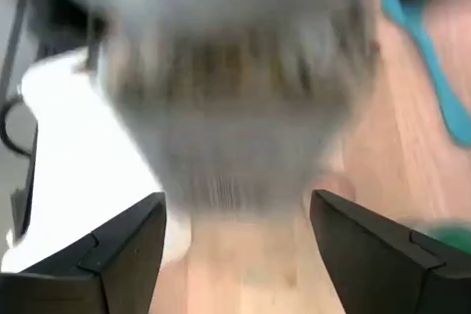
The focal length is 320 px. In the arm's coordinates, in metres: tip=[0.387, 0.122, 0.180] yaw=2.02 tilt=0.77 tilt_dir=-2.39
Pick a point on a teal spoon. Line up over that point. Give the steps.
Teal spoon: at (406, 15)
Spot straight below the gripper: (279, 244)
Error right in the picture ≈ 0.136 m
Error up in the picture ≈ 0.202 m
Picture right, in the arm's axes = (cos(yaw), sin(yaw)) = (cos(2.02), sin(2.02)) = (-0.434, 0.901)
Picture up, in the arm's axes = (-sin(yaw), cos(yaw)) = (-0.901, -0.434)
Move = error right * picture right + error up * picture up = 0.136 * (-0.434, 0.901) + 0.202 * (-0.901, -0.434) = (-0.241, 0.035) m
Target = tip + move = (0.387, 0.122) + (-0.241, 0.035) = (0.146, 0.157) m
Length of the move = sqrt((-0.241)^2 + 0.035^2) = 0.244 m
Lined up before the move (within 0.02 m)? 0.244 >= 0.02, so no
